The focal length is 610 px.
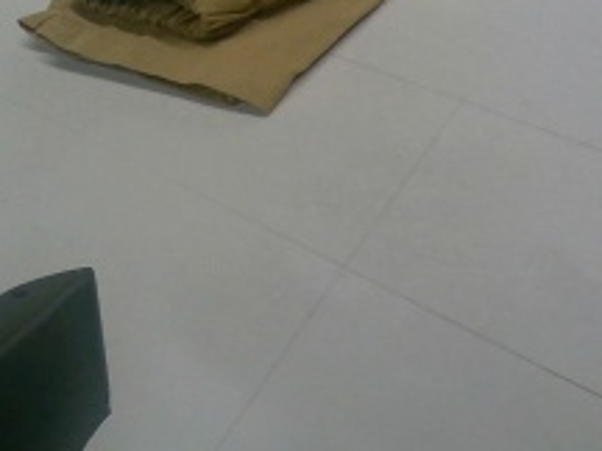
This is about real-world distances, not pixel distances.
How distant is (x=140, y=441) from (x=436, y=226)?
125mm

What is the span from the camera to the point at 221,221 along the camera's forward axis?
240 mm

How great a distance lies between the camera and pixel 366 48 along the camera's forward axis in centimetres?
28.1

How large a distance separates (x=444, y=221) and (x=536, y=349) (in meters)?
0.058

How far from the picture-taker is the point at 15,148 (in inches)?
11.09

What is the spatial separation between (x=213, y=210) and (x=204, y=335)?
0.054 metres

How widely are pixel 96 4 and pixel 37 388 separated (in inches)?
10.96

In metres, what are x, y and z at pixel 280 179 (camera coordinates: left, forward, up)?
(0.008, 0.246, 0.018)

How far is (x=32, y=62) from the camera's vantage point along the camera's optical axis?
31.4cm

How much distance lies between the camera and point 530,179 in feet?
0.740

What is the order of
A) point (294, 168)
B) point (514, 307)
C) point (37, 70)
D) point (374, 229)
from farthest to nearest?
point (37, 70) → point (294, 168) → point (374, 229) → point (514, 307)

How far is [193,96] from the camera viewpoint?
0.281m

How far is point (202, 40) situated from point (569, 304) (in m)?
0.200

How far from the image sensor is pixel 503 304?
0.200 m

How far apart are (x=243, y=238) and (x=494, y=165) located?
0.101 m

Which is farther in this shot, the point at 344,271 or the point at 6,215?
the point at 6,215

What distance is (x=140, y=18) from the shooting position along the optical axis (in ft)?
0.989

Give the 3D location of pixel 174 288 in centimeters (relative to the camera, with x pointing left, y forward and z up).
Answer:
(4.6, 22.6, -2.3)

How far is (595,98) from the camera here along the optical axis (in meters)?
0.242

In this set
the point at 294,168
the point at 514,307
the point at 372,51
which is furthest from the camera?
the point at 372,51

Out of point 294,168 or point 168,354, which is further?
point 294,168

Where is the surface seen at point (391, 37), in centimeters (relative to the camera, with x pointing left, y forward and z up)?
(-4.2, 28.2, 8.7)

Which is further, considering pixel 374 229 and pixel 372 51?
pixel 372 51
